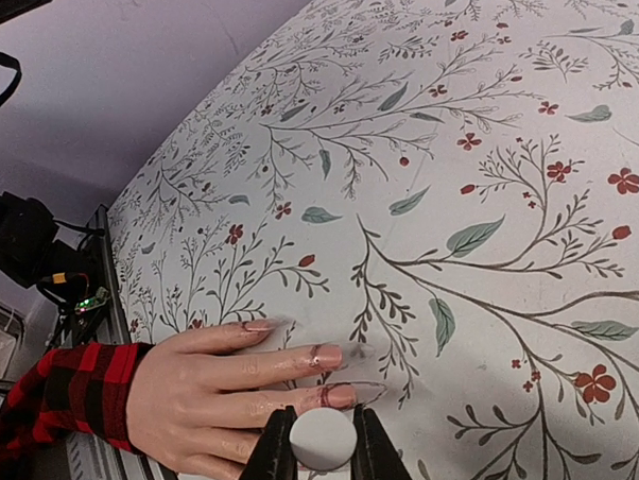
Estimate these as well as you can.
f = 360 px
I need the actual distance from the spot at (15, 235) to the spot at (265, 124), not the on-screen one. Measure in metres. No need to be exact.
0.30
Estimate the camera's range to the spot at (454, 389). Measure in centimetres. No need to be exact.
13
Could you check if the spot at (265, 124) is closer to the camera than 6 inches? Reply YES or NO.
NO
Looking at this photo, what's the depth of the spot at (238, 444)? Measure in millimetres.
148
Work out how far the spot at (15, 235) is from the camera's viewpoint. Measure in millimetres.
289
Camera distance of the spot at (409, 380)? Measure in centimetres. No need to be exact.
14
